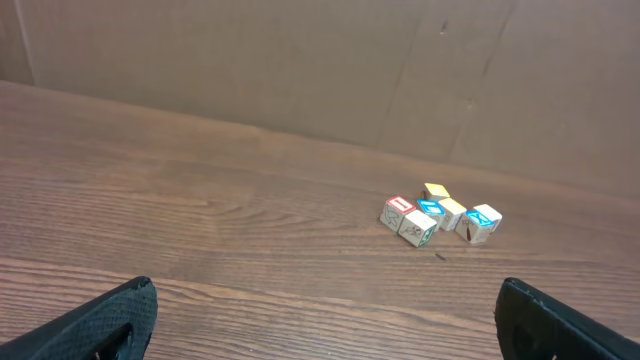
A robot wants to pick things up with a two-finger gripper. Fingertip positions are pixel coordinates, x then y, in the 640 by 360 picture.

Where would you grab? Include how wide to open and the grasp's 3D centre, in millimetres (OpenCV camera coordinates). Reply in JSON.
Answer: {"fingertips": [[374, 210], [436, 245]], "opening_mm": 88, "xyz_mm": [106, 59, 414]}

